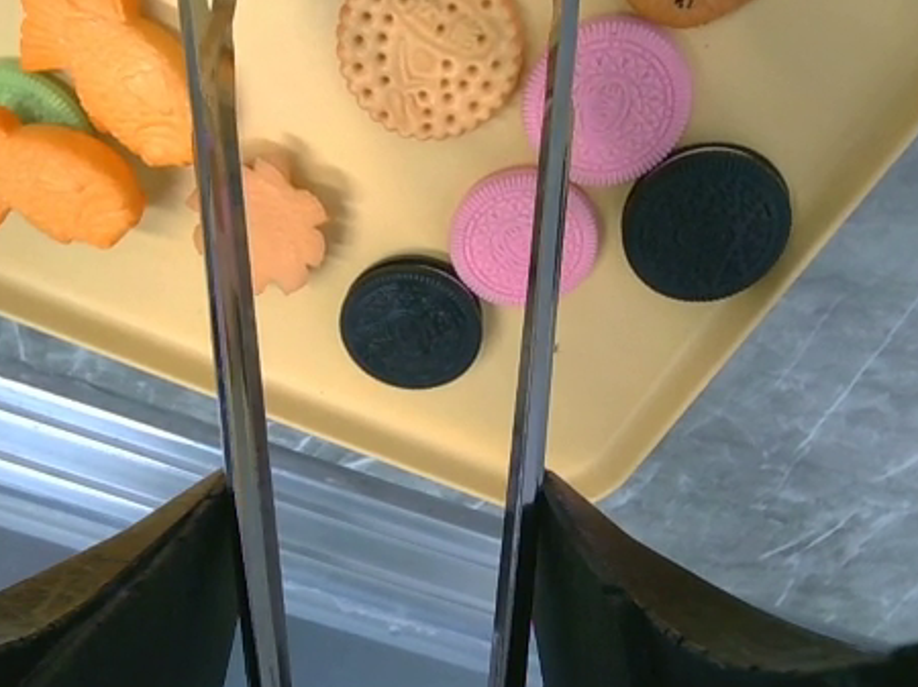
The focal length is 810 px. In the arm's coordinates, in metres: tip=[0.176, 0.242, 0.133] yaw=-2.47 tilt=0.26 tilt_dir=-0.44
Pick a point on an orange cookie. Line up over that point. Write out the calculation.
Orange cookie: pixel (431, 33)
Going straight down, the gripper lands at: (446, 215)
Error right in the picture ~ -0.003 m
Error up in the picture ~ 0.055 m
Picture right, in the arm's axes = (cos(yaw), sin(yaw)) = (cos(-2.47), sin(-2.47)) = (-0.783, -0.622)
Picture up, in the arm's axes = (-sin(yaw), cos(yaw)) = (0.622, -0.783)
Move = error right * picture right + error up * picture up = -0.003 * (-0.783, -0.622) + 0.055 * (0.622, -0.783) = (0.037, -0.041) m
Goal = tip + move = (0.176, 0.242) + (0.037, -0.041) = (0.213, 0.201) m
Length of the move = sqrt(0.037**2 + (-0.041)**2) = 0.055 m
Already lined up (within 0.02 m)? 0.055 >= 0.02, so no
